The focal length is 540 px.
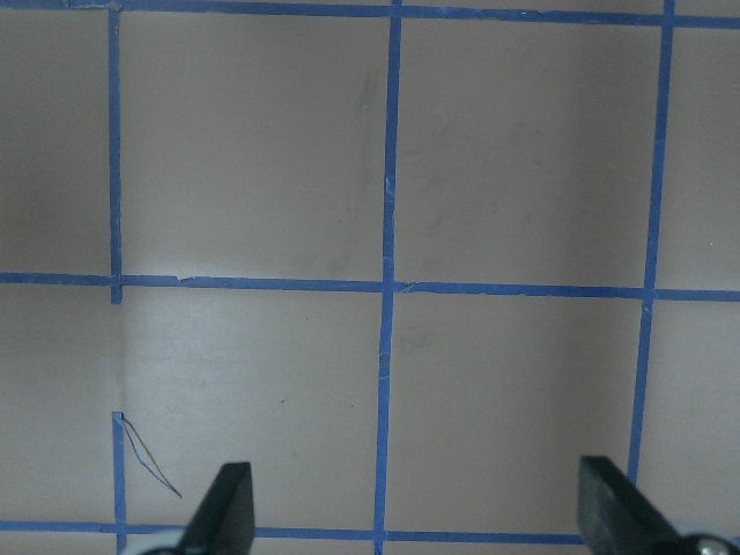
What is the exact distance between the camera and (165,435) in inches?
19.81

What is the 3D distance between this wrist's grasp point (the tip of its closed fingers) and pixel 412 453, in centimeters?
36.4

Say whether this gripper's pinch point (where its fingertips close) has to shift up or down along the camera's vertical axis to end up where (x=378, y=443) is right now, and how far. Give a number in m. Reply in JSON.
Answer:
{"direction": "down", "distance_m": 0.098}

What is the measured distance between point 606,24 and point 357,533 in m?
0.515

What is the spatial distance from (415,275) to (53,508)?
0.410 meters

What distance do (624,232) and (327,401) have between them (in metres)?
0.311

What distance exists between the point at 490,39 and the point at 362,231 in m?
0.200

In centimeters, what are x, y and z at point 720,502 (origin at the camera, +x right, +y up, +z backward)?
(33.6, -21.7, -51.4)

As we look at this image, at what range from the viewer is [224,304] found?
1.607 ft

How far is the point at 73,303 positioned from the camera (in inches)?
19.25

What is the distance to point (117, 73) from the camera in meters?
0.466

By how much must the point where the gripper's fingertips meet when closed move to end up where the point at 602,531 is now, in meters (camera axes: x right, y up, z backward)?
(0.044, -0.004, 0.030)

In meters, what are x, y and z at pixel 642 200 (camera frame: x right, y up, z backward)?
(0.242, 0.069, -0.482)

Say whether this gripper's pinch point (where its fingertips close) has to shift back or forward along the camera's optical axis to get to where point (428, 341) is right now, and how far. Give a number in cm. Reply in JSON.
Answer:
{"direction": "forward", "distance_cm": 33.5}

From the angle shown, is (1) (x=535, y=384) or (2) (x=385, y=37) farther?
(1) (x=535, y=384)

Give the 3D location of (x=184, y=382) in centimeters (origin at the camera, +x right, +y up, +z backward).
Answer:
(-17.4, -9.7, -49.8)

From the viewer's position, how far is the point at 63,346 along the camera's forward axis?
19.42 inches

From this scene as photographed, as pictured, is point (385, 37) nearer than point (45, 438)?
Yes

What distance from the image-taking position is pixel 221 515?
0.118 metres

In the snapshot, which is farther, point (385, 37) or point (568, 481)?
point (568, 481)

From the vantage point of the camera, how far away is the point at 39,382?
497 millimetres

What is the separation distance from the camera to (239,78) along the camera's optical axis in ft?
1.534

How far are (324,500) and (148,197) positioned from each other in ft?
1.062

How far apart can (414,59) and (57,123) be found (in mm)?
318

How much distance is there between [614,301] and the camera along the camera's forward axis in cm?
49.2
